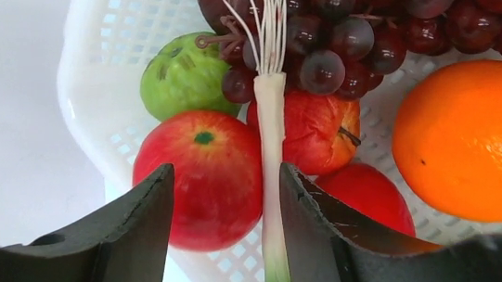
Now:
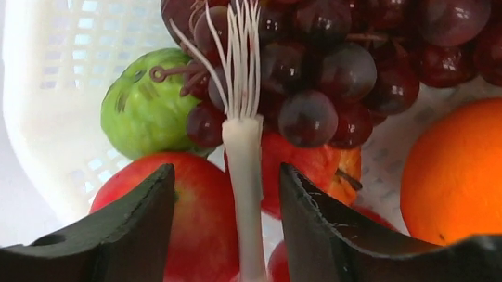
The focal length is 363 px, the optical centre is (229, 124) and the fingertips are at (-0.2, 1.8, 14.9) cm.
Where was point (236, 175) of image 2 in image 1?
[264, 119]
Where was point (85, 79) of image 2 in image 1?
[127, 56]
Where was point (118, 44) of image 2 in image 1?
[156, 26]
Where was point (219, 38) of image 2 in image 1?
[256, 10]
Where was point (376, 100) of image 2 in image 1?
[373, 61]
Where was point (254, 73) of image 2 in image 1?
[281, 38]
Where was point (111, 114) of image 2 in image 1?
[153, 82]
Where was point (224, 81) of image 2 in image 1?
[257, 43]
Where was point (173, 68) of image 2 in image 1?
[212, 38]
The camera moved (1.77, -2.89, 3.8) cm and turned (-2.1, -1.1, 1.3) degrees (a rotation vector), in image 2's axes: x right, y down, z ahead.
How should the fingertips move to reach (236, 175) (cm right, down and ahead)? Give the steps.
Match in image 1: (264, 119)
Lens distortion: small
With the camera's turn undone = (264, 119) rotated by (2.1, 1.1, -1.3) degrees = (271, 105)
Parallax in y = 105 - 175 = -70 px
Pixels from centre = 105 - 124 = -19 px
Depth = (focal length * move down - pixels from centre * move ahead) / parallax = (363 * (-2.89) - (-19) * 3.8) / (-70) = (-1049.07 - (-72.2)) / (-70) = -976.87 / (-70) = 14.0 cm
Right of the camera = (x - centre x) * depth / focal length = (236 - 229) * 14.0 / 363 = 0.3 cm
Down from the camera = (y - centre y) * depth / focal length = (175 - 124) * 14.0 / 363 = 2.0 cm
From the fingertips = (right, down, depth) - fingertips = (0.3, 2.0, 14.0) - (-0.2, 1.8, 14.9) = (0.5, 0.2, -0.9) cm
Would the fingertips close on that exact spot? yes
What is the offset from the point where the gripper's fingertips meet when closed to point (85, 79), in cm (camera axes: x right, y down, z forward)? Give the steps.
Match in image 1: (127, 56)
Lens distortion: small
With the camera's turn undone = (127, 56) rotated by (2.1, 1.1, -1.3) degrees = (132, 45)
Parallax in x = 132 - 85 = 47 px
Pixels from centre = 132 - 229 = -97 px
Depth = (focal length * move right - pixels from centre * move ahead) / parallax = (363 * 1.77 - (-97) * 3.8) / 47 = (642.51 - (-368.6)) / 47 = 1011.11 / 47 = 21.5 cm
Right of the camera = (x - centre x) * depth / focal length = (85 - 229) * 21.5 / 363 = -8.5 cm
Down from the camera = (y - centre y) * depth / focal length = (79 - 124) * 21.5 / 363 = -2.7 cm
From the fingertips = (right, down, depth) - fingertips = (-8.5, -2.7, 21.5) - (-0.2, 1.8, 14.9) = (-8.3, -4.5, 6.6) cm
Would the fingertips close on that exact spot? no
